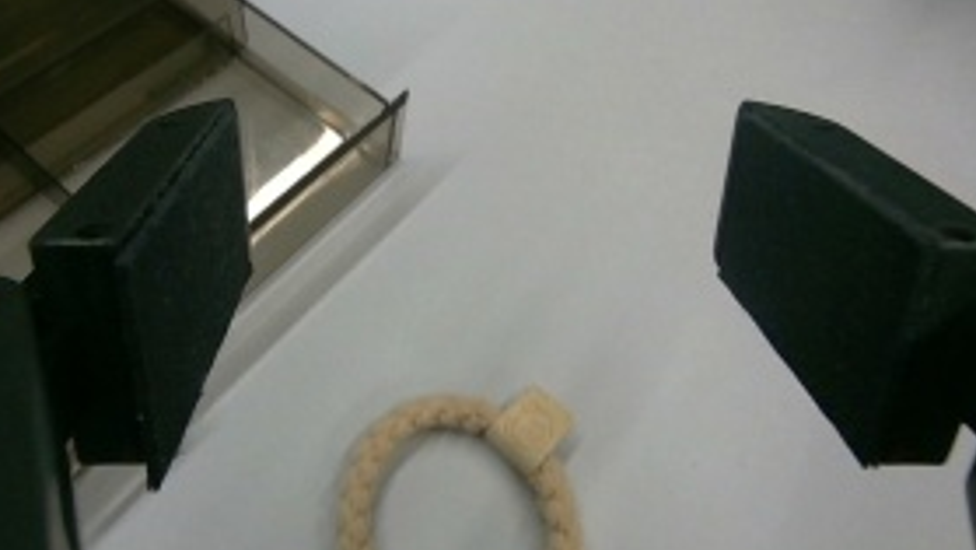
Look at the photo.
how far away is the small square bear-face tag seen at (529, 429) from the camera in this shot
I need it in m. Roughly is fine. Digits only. 0.18
